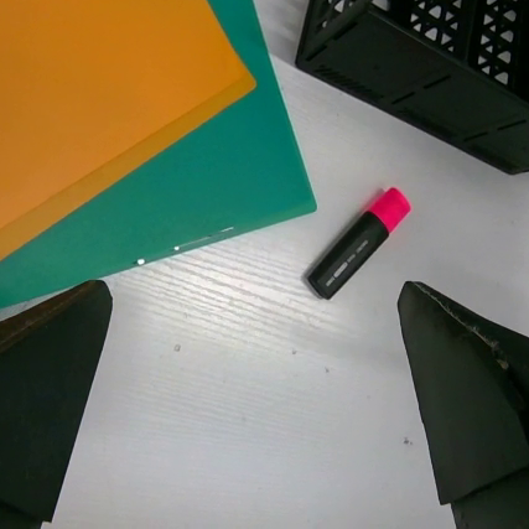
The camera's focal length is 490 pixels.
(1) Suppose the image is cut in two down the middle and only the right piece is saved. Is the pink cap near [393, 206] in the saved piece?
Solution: yes
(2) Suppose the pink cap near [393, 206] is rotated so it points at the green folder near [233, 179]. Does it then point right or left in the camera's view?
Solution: left
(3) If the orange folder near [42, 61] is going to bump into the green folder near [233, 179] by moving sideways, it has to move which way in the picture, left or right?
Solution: right
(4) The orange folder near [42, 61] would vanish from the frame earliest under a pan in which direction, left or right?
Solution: right
